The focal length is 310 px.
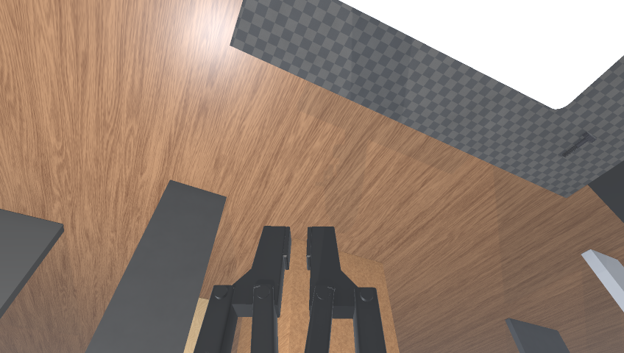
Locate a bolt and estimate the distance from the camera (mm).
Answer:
(580,143), 386 mm

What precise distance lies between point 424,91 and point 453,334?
2683mm

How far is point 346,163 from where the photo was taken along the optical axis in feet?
4.095

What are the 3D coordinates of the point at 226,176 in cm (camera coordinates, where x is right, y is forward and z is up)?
(-35.9, 129.4, 0.2)

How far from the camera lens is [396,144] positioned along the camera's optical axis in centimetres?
118.3

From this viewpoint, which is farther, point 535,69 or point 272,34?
point 535,69

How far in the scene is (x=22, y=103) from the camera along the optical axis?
106.3cm

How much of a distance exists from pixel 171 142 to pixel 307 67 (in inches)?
39.35

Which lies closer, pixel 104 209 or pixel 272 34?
pixel 272 34

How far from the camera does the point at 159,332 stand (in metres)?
0.918

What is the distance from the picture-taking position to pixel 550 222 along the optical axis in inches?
59.15

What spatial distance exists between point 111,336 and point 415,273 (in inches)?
59.89

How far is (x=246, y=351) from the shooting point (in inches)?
67.13

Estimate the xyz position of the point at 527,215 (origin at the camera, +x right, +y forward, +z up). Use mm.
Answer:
(1023, 1465, -183)

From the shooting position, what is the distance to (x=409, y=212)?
4.758 feet

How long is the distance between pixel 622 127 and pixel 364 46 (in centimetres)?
34.3

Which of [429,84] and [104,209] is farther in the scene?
[104,209]

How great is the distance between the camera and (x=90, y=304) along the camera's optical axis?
2.089 meters
